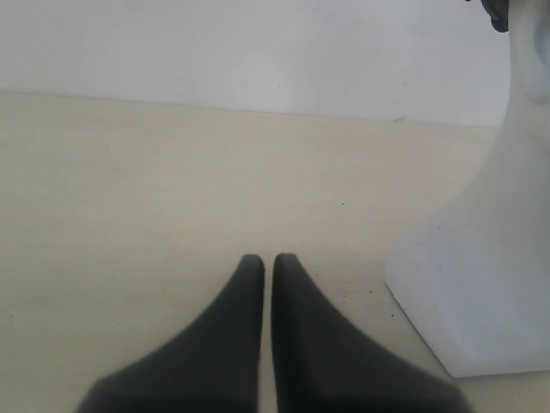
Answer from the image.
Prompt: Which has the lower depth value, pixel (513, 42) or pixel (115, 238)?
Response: Pixel (513, 42).

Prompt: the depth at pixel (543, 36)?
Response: ~236 mm.

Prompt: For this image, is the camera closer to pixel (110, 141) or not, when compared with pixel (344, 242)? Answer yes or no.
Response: No.

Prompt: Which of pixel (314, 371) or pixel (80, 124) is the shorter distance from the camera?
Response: Pixel (314, 371).

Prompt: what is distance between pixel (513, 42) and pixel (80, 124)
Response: ~499 mm.

